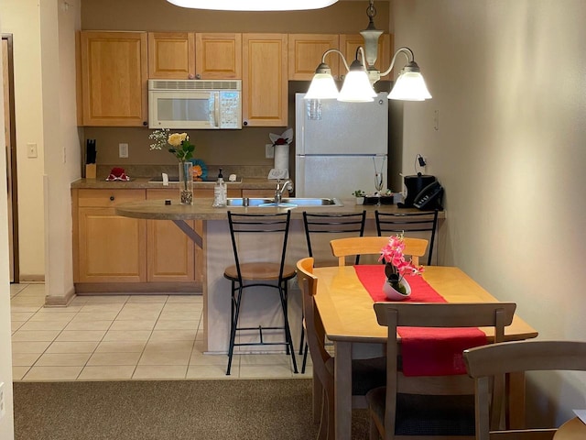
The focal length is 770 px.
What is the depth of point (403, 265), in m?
2.963
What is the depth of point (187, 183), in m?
4.723
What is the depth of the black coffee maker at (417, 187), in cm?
461.7
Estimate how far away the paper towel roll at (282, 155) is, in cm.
636.3
